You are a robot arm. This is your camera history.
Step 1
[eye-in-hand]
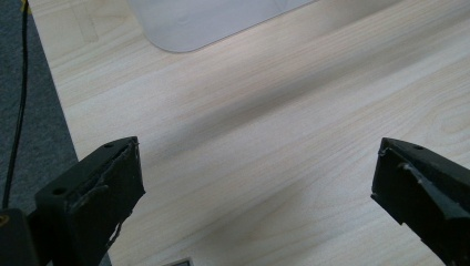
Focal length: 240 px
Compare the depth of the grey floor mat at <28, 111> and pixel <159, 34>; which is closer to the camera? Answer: Looking at the grey floor mat at <28, 111> and pixel <159, 34>, what sits nearer the lens is pixel <159, 34>.
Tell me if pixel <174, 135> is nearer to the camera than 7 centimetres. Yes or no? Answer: No.
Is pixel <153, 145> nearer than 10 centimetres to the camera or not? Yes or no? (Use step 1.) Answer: No.
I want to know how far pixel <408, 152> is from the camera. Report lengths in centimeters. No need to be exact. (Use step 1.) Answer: The scene depth at pixel <408, 152> is 7 centimetres.
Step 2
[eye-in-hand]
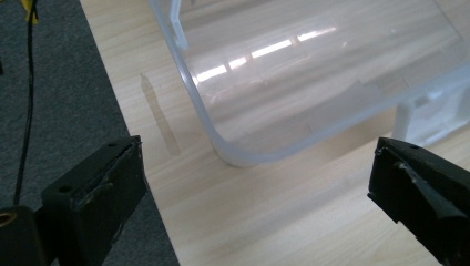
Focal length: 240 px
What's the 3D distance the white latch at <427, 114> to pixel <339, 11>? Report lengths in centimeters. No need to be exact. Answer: Measured in 3D, the distance from the white latch at <427, 114> to pixel <339, 11> is 15 centimetres.
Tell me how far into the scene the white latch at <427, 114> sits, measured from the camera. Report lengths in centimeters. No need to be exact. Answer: The white latch at <427, 114> is at a depth of 25 centimetres.
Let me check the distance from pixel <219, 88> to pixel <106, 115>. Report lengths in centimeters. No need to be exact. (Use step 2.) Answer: Pixel <219, 88> and pixel <106, 115> sit about 76 centimetres from each other.
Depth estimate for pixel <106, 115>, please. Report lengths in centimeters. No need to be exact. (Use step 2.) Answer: The range from the camera to pixel <106, 115> is 86 centimetres.
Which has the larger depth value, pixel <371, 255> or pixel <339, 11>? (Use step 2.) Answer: Measured from the camera, the farther of pixel <371, 255> and pixel <339, 11> is pixel <339, 11>.
